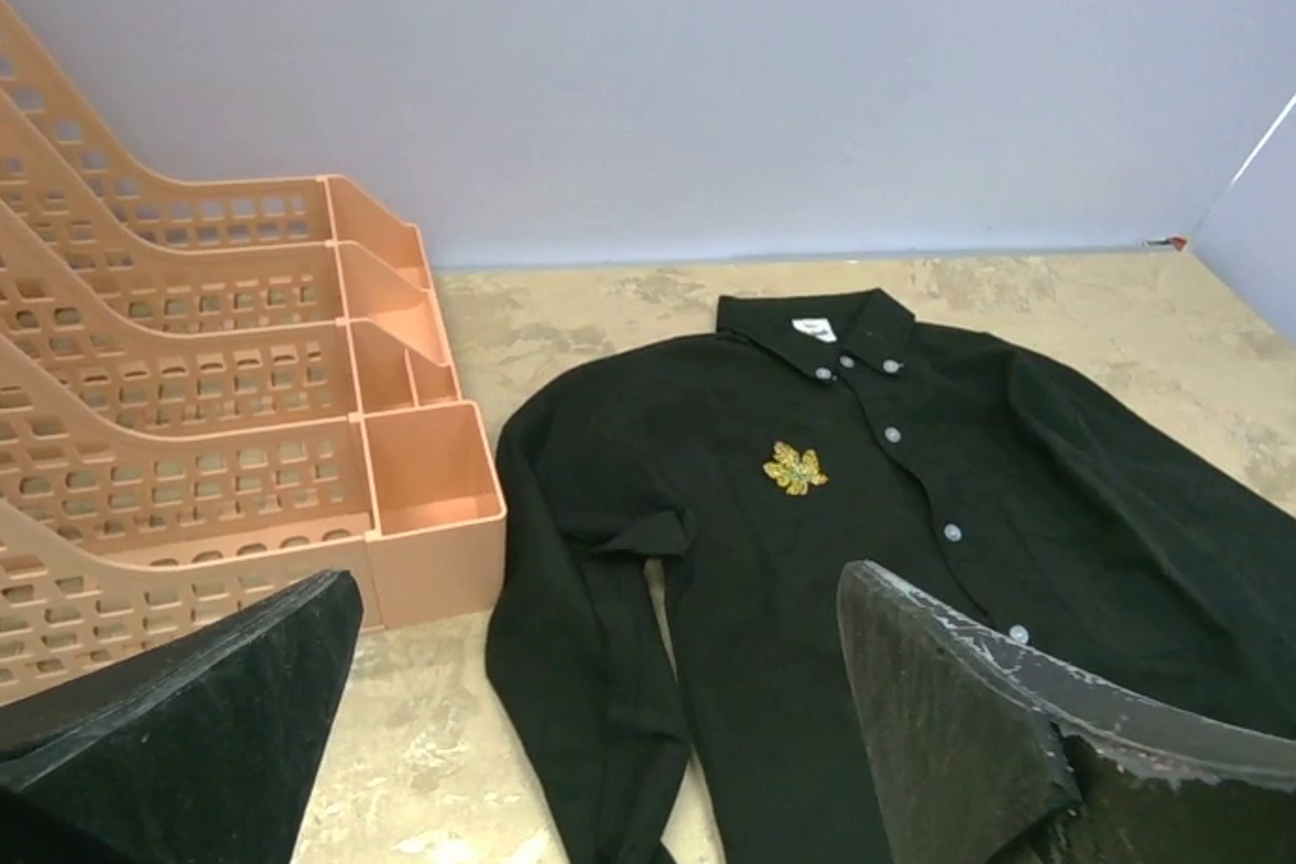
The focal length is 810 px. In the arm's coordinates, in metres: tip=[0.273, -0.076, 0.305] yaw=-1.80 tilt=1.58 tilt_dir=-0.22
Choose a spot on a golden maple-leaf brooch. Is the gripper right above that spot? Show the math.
Golden maple-leaf brooch: pixel (790, 467)
Going straight down, the gripper lands: below the picture
Error right in the picture ≈ 0.149 m
Error up in the picture ≈ 0.288 m
Picture right, in the arm's axes = (cos(yaw), sin(yaw)) = (cos(-1.80), sin(-1.80)) = (-0.227, -0.974)
Picture up, in the arm's axes = (-sin(yaw), cos(yaw)) = (0.974, -0.227)
Move = error right · picture right + error up · picture up = 0.149 · (-0.227, -0.974) + 0.288 · (0.974, -0.227) = (0.247, -0.211) m
Target = tip + move = (0.273, -0.076) + (0.247, -0.211) = (0.520, -0.287) m
Length of the move = √(0.247² + (-0.211)²) = 0.325 m
Lined up (within 0.02 m)? 0.325 ≥ 0.02, so no
